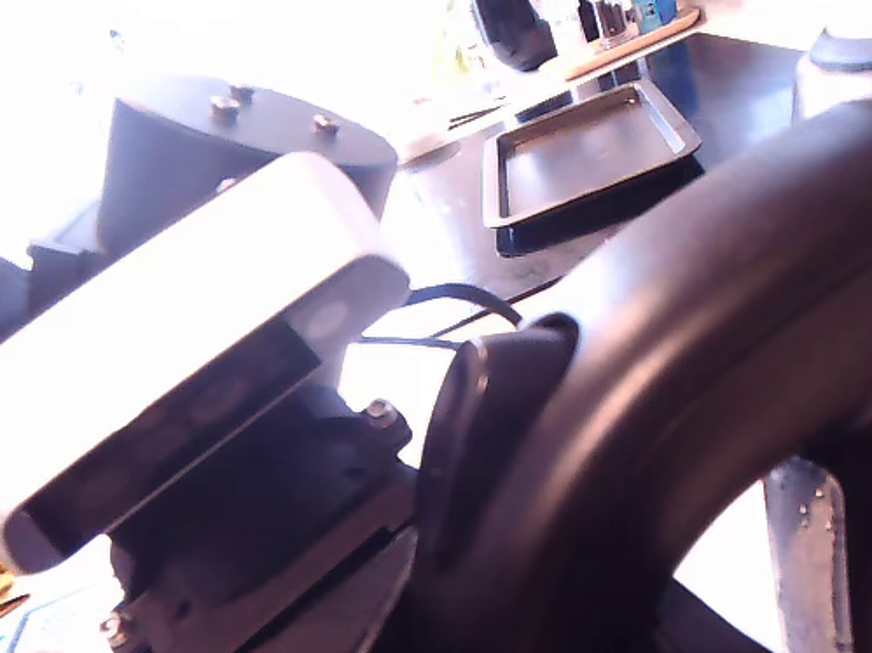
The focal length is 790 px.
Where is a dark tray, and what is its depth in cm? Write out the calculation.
Position in the image: (579, 152)
Edges: (485, 189), (678, 113)
Apparent size = √((678 − 485)² + (189 − 113)²) = 207 px
True size ≈ 22.3 cm
Depth = focal length × true size ÷ apparent size = 790 × 22.3 ÷ 207 = 85.1 cm
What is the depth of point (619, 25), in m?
1.353
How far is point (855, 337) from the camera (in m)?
0.082
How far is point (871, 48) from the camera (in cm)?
9.0
